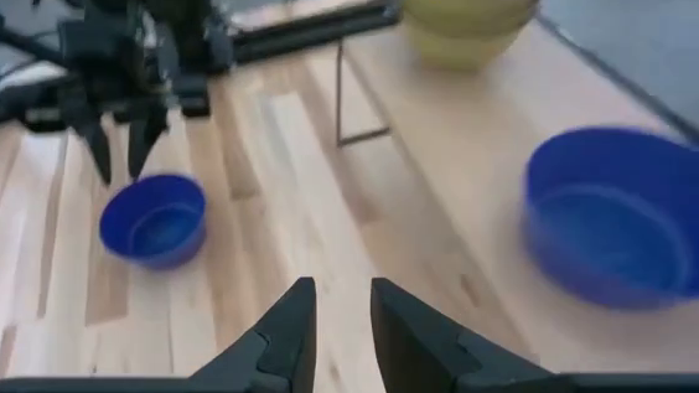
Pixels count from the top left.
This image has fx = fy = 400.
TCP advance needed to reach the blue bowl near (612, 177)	6.7in
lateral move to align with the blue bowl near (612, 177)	7.9in to the right
